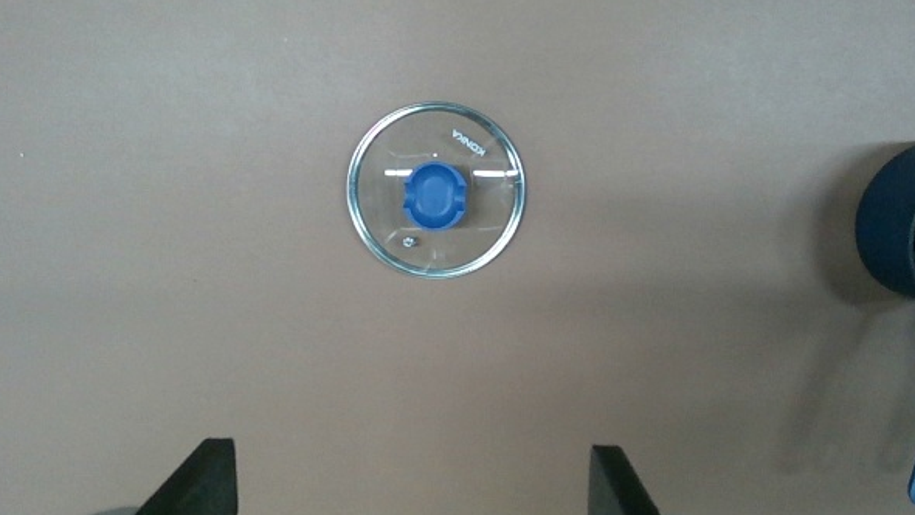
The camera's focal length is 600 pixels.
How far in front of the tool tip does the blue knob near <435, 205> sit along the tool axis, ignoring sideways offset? 38.0 centimetres.
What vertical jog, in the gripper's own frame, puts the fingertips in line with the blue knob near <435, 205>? 7.0 centimetres up.
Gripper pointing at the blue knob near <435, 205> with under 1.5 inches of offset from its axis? Nope.
